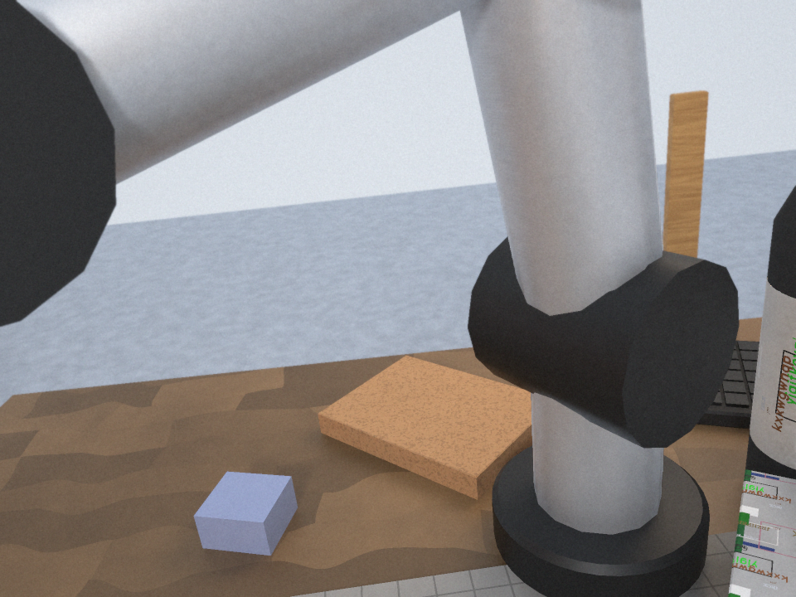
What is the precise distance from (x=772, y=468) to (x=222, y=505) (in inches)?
14.16

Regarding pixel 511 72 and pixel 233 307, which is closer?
pixel 511 72

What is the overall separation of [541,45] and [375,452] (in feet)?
1.169

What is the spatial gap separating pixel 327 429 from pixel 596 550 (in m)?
0.261

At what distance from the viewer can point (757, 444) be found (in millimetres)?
427

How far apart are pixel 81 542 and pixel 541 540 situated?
0.325m

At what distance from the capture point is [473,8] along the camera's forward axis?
0.274 metres

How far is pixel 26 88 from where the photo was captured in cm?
17.7

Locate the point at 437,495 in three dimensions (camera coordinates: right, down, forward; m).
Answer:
(0.029, 0.143, 0.480)

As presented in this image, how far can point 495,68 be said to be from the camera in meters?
0.280

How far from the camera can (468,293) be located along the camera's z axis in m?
2.895

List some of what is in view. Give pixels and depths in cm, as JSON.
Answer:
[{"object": "box", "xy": [435, 423], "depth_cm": 52.9}]

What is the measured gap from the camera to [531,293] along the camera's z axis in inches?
13.40

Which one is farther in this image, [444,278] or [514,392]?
[444,278]

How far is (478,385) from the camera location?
57.6cm

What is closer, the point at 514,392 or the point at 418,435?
the point at 418,435

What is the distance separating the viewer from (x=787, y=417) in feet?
1.305

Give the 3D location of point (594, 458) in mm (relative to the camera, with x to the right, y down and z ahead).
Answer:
(107, 88, 361)
